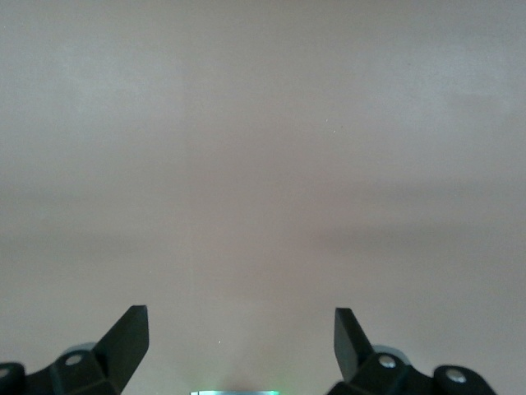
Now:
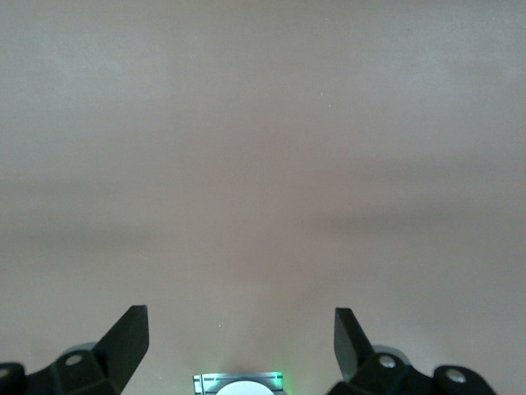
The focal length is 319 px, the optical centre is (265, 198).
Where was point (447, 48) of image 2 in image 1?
[445, 83]
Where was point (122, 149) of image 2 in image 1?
[134, 165]
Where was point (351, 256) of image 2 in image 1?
[351, 276]
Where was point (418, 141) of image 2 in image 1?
[418, 168]
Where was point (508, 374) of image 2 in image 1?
out of view
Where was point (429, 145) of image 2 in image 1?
[428, 171]
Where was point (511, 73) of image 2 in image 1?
[505, 107]
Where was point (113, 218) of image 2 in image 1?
[120, 231]
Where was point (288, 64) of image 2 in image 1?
[295, 92]
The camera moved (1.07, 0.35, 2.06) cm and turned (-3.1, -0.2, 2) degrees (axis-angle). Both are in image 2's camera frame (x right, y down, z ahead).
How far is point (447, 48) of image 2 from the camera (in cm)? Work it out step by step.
Match in image 1: (445, 83)
Lens distortion: small
Without the rotation = (445, 83) rotated by (3.1, 0.2, -2) degrees = (446, 56)
Shift in y = 56 - 48 = 8 px, too small to triangulate
Depth by eye: about 50.5 cm
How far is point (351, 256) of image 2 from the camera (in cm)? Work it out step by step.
Match in image 1: (351, 276)
Lens distortion: small
Without the rotation = (351, 276) rotated by (3.1, 0.2, -2) degrees = (354, 255)
Shift in x = 354 - 351 = 3 px, too small to triangulate
Depth by eye: about 60.7 cm
